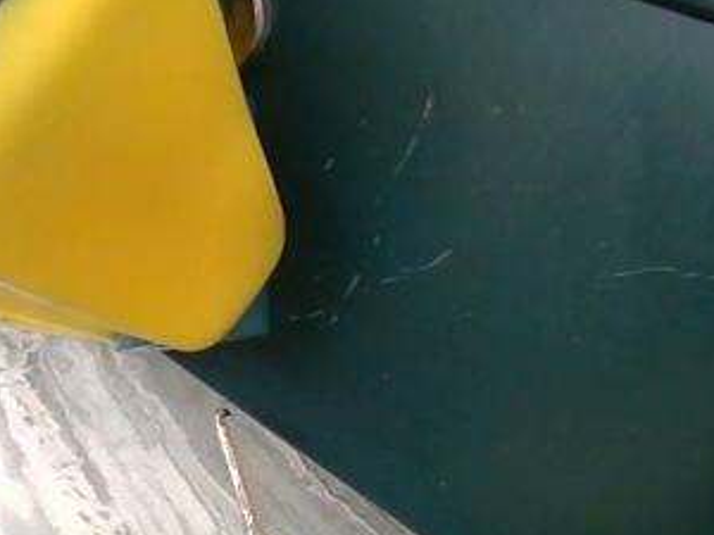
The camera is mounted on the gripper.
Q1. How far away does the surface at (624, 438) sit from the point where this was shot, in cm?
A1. 8.9 cm

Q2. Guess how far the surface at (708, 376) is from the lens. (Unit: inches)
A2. 3.3 in

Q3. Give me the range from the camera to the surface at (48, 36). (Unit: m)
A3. 0.060 m

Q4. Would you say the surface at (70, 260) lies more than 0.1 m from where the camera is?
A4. nope

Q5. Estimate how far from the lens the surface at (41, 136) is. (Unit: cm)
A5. 6.2 cm

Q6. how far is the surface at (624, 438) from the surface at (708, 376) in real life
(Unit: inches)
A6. 0.4 in

